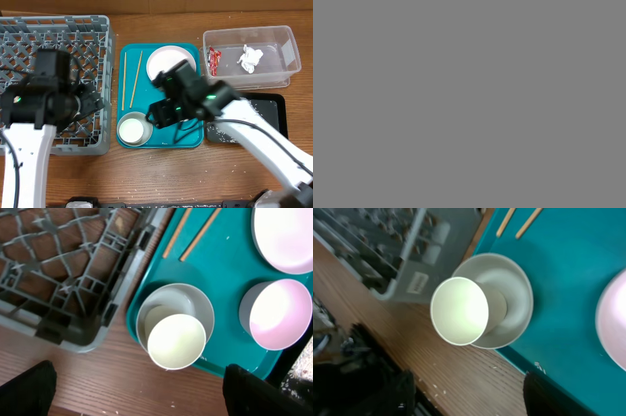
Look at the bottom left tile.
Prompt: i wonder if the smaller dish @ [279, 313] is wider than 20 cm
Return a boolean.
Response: false

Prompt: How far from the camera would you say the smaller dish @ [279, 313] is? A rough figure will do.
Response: Approximately 39 cm.

